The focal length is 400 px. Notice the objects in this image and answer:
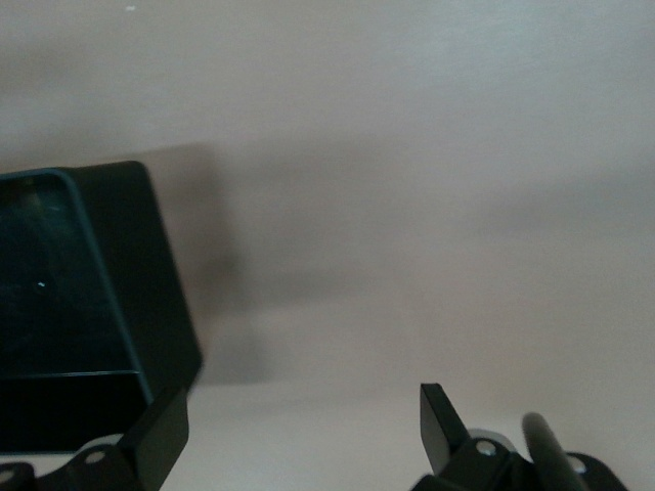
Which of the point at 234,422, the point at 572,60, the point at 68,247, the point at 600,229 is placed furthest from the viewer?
the point at 234,422

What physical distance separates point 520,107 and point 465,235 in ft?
0.348

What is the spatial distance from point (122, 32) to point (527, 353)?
1.445 ft

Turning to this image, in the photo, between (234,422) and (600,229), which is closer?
(600,229)

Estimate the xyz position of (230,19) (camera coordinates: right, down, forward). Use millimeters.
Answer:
(-75, -172, 297)

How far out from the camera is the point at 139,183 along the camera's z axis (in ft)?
1.055

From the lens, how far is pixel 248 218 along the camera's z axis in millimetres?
350

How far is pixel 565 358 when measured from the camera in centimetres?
35.9

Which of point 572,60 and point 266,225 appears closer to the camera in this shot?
point 572,60

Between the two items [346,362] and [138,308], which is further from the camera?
[346,362]

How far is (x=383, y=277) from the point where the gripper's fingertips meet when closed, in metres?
0.202

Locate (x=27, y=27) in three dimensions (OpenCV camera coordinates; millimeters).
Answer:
(-243, -176, 315)

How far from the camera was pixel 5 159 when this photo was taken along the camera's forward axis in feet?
1.168

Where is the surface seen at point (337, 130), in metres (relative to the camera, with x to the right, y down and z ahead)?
(0.006, -0.093, 0.315)

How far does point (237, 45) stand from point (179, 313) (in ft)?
0.762

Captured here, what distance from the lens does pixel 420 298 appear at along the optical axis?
357 mm

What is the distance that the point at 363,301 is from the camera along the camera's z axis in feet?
1.197

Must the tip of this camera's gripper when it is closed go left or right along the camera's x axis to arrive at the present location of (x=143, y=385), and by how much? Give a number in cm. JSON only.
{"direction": "left", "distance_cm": 12.1}

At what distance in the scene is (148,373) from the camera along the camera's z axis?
28.4 cm

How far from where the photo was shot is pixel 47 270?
36.4cm

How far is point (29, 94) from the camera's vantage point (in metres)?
0.334

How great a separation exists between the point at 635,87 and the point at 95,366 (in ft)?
1.710

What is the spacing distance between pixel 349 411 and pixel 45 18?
44.1cm

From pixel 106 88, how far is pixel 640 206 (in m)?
0.439

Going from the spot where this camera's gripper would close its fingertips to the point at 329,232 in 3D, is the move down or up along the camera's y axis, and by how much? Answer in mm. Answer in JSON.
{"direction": "up", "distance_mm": 72}

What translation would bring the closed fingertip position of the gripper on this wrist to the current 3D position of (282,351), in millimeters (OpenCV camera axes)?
(-36, 44, 231)

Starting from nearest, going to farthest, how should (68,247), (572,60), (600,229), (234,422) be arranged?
(572,60), (600,229), (68,247), (234,422)
